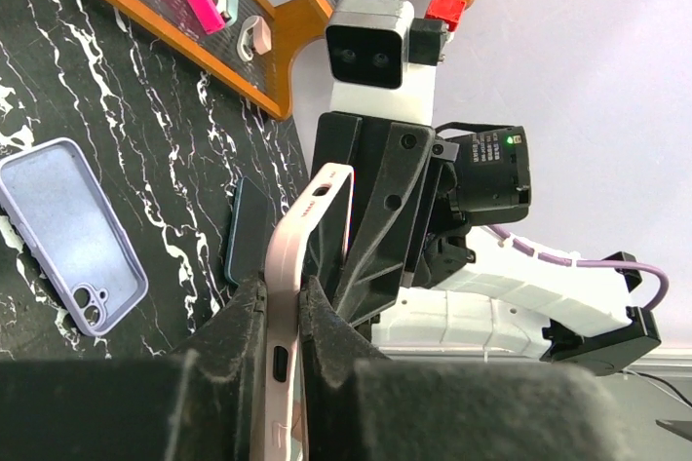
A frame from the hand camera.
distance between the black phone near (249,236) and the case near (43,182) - 28.1 cm.
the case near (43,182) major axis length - 15.0 cm.
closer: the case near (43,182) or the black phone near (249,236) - The case.
